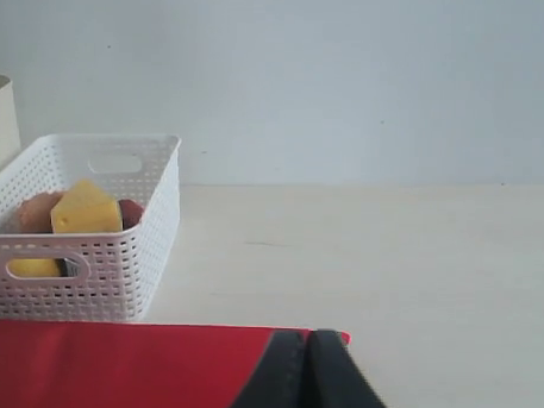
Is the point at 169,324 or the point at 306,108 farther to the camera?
the point at 306,108

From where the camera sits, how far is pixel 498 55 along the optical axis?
2.057 ft

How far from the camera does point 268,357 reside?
10.2 centimetres

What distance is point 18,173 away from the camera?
1.854 ft

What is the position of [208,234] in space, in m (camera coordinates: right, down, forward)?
(-0.065, 0.032, 0.610)

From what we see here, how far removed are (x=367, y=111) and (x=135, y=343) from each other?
0.375m

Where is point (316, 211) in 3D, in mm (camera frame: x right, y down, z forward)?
(49, 8, 652)

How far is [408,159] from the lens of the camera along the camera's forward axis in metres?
0.693

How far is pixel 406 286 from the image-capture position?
1.702ft

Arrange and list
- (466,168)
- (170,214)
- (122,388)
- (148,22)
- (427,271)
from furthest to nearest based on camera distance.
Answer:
(466,168) → (148,22) → (170,214) → (427,271) → (122,388)

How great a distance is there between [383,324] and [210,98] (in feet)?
1.104

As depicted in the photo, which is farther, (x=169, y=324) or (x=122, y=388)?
(x=169, y=324)

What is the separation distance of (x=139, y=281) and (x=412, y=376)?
8.70 inches

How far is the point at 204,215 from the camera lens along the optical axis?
0.650m

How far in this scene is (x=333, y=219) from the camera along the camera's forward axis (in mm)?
633

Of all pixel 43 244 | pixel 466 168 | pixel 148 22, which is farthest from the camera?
pixel 466 168

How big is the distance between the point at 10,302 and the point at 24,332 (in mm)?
35

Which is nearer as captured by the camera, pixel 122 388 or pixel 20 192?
pixel 122 388

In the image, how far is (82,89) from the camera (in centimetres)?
67.7

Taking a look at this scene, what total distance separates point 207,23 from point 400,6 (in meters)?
0.203

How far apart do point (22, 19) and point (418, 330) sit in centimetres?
51.5

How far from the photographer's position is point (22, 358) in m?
0.429

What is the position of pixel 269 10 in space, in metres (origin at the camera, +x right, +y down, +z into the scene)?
(-0.002, -0.203, 0.620)
